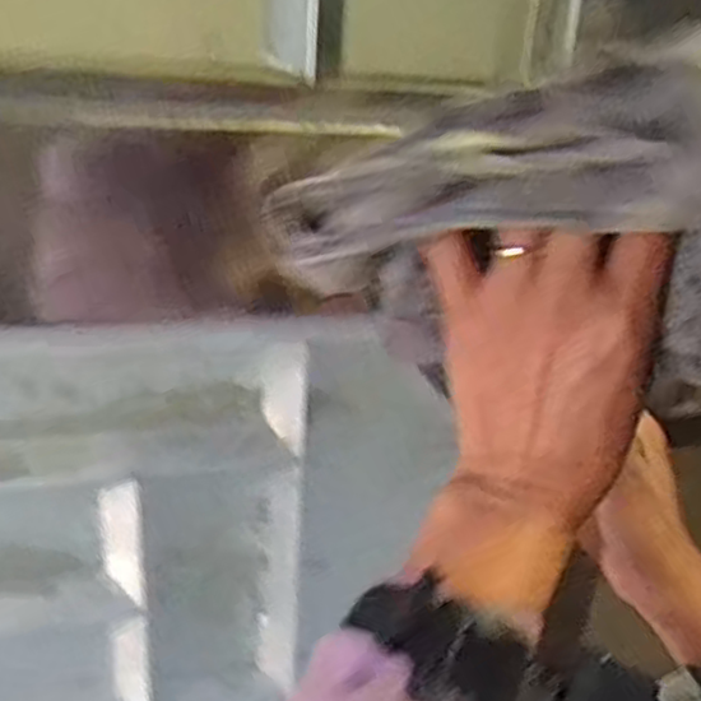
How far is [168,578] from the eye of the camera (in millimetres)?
404

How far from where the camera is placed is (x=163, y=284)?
65.2 cm

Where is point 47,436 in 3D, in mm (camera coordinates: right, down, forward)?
(-120, 35, 362)

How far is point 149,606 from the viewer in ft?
1.344

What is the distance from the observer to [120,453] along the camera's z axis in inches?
14.71

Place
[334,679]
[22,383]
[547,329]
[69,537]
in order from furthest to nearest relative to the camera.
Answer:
[69,537] → [22,383] → [547,329] → [334,679]

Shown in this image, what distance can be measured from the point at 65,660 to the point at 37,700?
2.7 centimetres

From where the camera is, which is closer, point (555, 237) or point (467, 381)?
point (555, 237)

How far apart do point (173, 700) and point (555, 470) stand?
24.2 centimetres

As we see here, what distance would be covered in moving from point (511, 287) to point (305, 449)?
13.3cm

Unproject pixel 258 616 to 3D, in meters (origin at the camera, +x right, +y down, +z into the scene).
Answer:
(-0.045, 0.130, 0.430)

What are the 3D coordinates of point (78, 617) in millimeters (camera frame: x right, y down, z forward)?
(-123, 121, 405)

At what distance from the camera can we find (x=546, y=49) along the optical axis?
34.3 cm

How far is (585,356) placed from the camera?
300 mm

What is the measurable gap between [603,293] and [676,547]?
184 mm

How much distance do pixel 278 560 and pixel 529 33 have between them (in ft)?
0.843

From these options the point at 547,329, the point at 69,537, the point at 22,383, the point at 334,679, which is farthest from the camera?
the point at 69,537

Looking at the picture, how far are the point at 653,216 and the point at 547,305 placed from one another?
5.3 cm

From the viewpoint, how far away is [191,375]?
36.6 cm

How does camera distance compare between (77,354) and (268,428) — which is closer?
(77,354)

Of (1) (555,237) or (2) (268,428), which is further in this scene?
(2) (268,428)

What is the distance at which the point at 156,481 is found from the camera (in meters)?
0.382

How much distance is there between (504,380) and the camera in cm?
32.0
